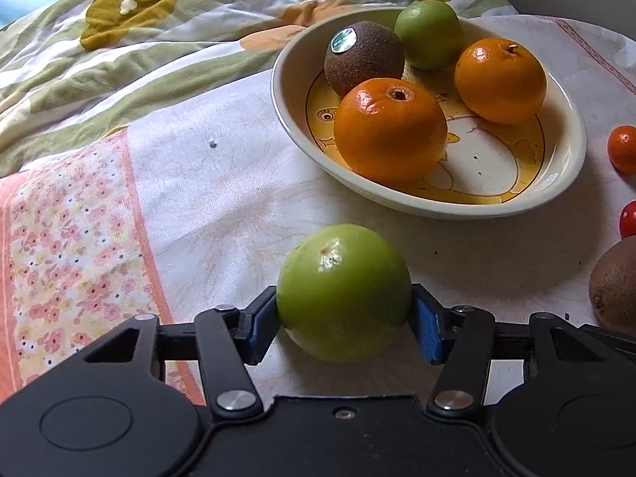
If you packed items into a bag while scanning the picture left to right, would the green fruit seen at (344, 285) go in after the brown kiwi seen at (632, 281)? no
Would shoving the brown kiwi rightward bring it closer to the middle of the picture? no
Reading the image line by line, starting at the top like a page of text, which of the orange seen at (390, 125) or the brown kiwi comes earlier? the orange
